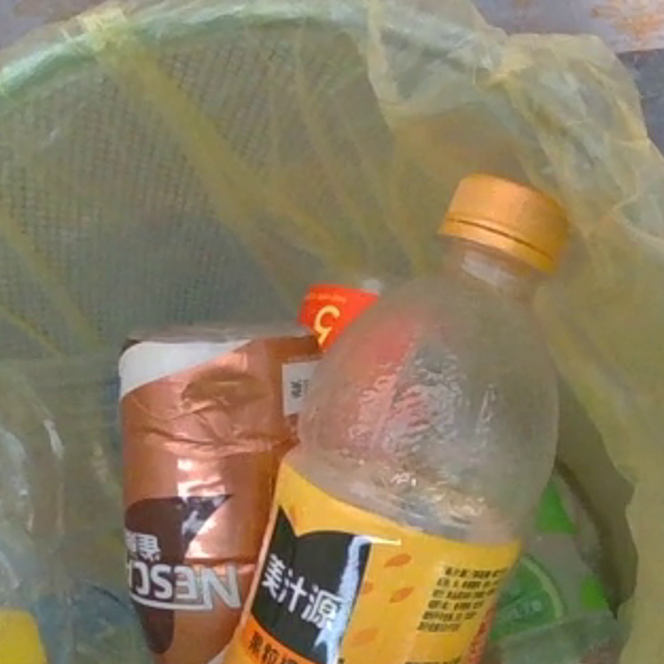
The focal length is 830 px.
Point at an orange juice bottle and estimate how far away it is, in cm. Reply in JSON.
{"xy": [410, 484], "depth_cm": 18.7}
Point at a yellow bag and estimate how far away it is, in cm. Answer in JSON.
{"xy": [225, 136], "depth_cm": 25.6}
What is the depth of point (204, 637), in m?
0.23
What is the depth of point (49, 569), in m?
0.21
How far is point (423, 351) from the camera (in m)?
0.19
